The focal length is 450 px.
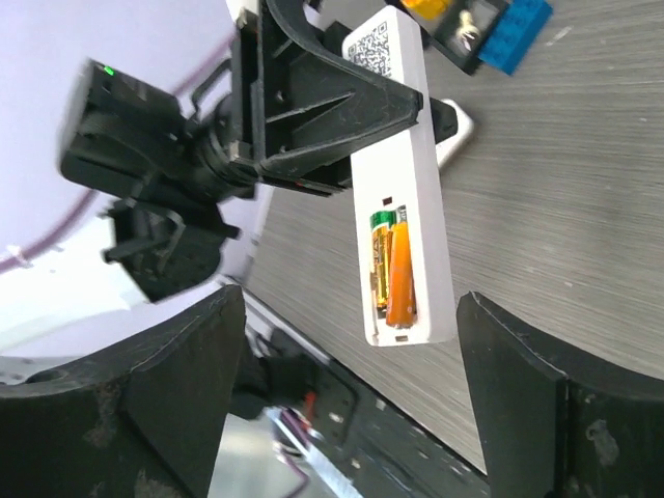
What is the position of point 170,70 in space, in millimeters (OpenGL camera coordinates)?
(-237, 264, -674)

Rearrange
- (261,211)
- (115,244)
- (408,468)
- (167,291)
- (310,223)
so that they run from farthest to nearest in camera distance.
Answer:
(261,211) → (310,223) → (408,468) → (167,291) → (115,244)

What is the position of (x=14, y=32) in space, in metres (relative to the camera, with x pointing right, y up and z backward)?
(-0.390, 0.266, -0.572)

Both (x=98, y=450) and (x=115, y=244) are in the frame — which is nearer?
(x=98, y=450)

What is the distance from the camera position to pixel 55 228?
2.143ft

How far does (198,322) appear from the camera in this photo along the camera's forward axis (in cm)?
11.3

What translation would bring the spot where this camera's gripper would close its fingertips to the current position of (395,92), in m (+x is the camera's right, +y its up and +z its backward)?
(0.020, 0.081, -0.032)

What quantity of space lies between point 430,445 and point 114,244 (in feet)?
1.051

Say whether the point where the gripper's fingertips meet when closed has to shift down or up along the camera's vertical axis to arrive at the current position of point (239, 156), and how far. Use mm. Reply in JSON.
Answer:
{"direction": "up", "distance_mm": 62}

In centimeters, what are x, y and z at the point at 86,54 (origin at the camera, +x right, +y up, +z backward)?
(-32.7, 26.0, -61.6)

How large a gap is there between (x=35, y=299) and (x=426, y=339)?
0.924ft

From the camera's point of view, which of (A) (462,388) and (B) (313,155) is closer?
(B) (313,155)

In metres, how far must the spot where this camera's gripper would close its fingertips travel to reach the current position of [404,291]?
0.032

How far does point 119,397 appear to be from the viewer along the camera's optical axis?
2.97 inches

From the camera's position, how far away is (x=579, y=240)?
13.16 inches

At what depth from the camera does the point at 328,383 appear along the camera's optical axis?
1.742 feet

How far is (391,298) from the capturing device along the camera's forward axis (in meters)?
0.175

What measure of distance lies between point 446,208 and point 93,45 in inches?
20.54

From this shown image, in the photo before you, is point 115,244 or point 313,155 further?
point 115,244

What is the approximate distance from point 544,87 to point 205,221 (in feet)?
0.999

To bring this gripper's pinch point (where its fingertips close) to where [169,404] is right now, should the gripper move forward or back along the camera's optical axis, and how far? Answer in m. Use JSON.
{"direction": "back", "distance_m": 0.055}

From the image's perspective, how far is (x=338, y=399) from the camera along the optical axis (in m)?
0.513

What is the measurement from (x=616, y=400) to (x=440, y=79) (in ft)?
1.554

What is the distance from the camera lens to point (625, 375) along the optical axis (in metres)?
0.078

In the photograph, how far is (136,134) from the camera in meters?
0.276

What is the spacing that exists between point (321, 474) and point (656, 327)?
0.396 metres

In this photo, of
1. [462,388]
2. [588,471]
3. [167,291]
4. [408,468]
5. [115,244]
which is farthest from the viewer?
[408,468]
